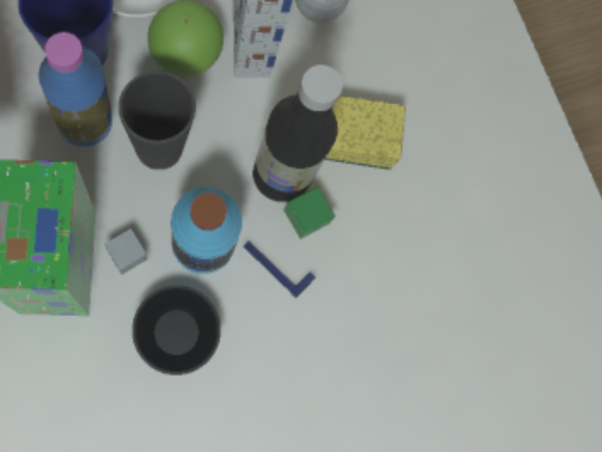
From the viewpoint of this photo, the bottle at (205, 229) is 67.0 centimetres away.
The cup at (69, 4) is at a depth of 78.5 centimetres.
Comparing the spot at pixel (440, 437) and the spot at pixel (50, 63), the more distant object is the spot at pixel (440, 437).
